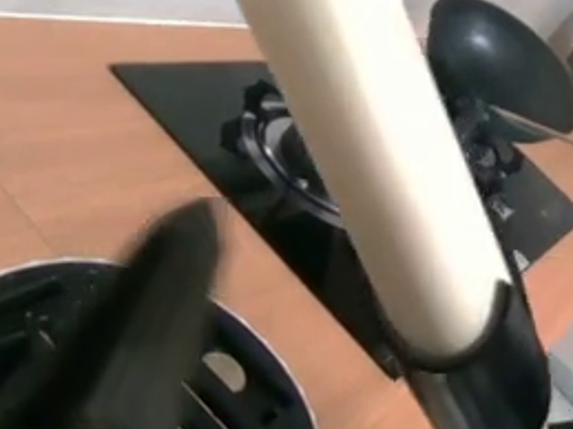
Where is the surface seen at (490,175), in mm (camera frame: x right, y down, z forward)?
(287, -55, 992)

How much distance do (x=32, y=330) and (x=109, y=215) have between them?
373 mm

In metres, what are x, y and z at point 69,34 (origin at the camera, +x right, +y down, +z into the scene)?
(-0.202, -0.172, 0.755)

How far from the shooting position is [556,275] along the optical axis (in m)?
0.952

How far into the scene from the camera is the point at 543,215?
1.053 meters

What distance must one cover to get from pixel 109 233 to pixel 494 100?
0.691 metres

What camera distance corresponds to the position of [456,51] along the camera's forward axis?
106.6 centimetres

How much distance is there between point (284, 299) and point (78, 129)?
0.236 meters

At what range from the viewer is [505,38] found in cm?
111.6

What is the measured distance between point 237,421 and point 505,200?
81.5cm

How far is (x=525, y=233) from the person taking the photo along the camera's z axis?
0.981 meters

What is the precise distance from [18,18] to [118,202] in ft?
0.734

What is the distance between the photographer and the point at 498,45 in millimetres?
1116

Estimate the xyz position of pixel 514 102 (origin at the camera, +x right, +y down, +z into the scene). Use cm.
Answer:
(35.9, -17.7, 110.5)

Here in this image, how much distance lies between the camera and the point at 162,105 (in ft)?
2.497

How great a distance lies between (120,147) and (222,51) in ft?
0.803

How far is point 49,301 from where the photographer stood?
0.888ft

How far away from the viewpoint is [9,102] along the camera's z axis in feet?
2.153
